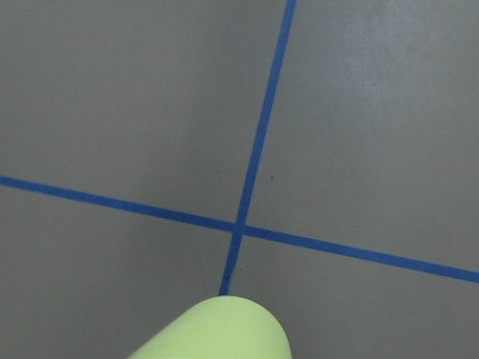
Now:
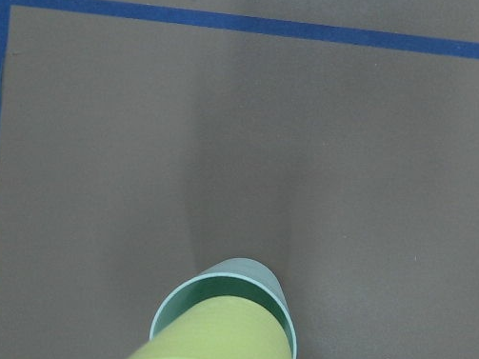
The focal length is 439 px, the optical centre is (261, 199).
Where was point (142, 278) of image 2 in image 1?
out of view
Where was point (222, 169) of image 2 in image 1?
out of view
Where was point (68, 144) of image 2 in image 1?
hidden
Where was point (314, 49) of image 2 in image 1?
[458, 286]
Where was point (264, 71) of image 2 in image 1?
[421, 299]
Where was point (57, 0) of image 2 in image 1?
[276, 235]
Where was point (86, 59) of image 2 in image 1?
[293, 278]
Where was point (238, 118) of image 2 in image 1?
[401, 330]
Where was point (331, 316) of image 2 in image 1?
out of view
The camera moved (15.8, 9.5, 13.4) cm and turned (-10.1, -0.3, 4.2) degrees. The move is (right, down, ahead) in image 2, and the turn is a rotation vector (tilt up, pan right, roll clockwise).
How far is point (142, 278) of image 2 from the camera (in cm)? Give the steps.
Same point in image 1: out of view, so can't triangulate
Depth ≈ 31.6 cm
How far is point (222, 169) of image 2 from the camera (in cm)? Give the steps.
Same point in image 1: out of view, so can't triangulate
Depth ≈ 30.5 cm
